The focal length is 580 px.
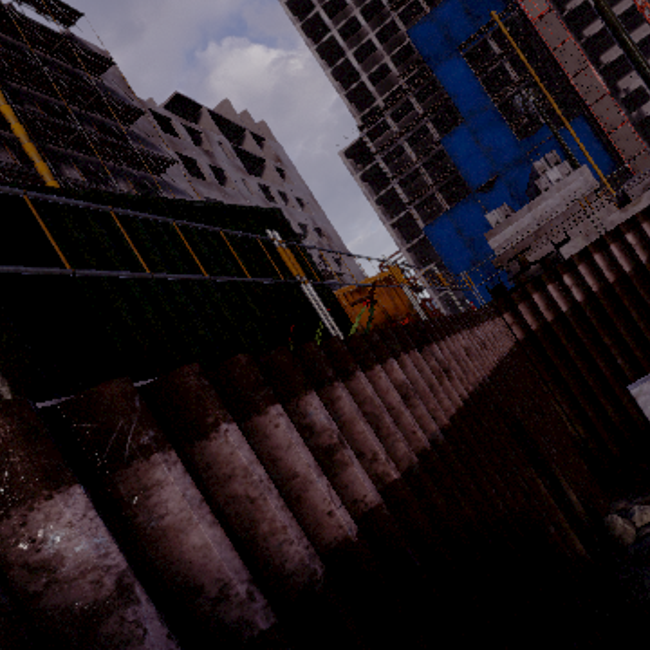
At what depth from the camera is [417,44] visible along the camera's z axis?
7851 cm

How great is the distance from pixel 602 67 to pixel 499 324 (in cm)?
6817

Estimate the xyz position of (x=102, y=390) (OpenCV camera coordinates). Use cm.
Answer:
(-88, 28, 253)

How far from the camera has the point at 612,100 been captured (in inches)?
2550

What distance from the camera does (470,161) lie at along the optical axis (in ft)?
238

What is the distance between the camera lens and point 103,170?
37.1m

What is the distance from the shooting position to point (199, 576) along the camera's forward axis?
236 centimetres

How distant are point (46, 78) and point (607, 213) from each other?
31271mm

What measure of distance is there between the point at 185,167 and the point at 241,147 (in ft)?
39.4

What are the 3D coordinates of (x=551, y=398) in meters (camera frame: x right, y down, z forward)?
(6.43, 2.06, 15.37)

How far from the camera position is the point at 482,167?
7203cm

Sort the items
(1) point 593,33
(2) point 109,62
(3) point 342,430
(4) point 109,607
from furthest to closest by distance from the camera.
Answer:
1. (1) point 593,33
2. (2) point 109,62
3. (3) point 342,430
4. (4) point 109,607

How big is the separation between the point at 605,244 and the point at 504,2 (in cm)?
7213

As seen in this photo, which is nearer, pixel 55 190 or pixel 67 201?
pixel 67 201

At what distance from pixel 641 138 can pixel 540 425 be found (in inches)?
2723

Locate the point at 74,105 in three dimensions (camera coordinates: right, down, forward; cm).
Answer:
(-1437, -1291, 3807)

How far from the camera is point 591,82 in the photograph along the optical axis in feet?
215

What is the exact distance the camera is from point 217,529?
2.49 m

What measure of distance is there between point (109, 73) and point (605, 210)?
128 feet

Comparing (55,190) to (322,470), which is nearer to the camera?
(322,470)

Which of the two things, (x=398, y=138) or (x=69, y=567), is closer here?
(x=69, y=567)

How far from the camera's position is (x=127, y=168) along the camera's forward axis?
128 feet

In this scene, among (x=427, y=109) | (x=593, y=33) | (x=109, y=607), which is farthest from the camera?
(x=427, y=109)
